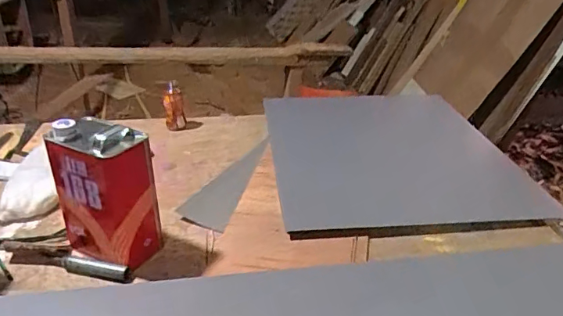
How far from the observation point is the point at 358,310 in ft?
2.71

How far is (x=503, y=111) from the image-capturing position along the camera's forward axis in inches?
102.81

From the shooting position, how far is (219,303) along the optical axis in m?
0.85

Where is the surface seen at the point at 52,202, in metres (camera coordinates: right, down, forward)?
(-0.504, 0.097, 1.071)

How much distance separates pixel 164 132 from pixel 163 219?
0.52 metres

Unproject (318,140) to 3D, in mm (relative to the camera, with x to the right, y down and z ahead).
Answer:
(138, -65, 1808)

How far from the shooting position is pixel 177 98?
150.2 cm

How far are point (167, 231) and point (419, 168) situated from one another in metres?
1.18

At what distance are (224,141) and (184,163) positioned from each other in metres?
0.17

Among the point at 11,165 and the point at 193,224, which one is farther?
the point at 11,165

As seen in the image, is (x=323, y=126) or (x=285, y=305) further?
(x=323, y=126)

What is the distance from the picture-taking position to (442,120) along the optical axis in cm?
186.3

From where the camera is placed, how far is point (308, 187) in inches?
74.16

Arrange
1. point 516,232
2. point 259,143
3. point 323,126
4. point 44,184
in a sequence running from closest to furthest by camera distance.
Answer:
1. point 516,232
2. point 44,184
3. point 259,143
4. point 323,126

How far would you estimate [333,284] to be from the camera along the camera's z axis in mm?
855

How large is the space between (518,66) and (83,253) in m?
2.39

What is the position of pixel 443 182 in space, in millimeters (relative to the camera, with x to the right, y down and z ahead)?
(640, 97, 1917)

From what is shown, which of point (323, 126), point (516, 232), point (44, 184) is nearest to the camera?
point (516, 232)

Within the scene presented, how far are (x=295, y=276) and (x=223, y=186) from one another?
0.36 metres

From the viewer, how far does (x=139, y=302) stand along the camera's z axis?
0.84 metres

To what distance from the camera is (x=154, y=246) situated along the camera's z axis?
0.92m

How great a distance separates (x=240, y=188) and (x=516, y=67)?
2.02m

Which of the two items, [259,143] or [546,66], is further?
[546,66]
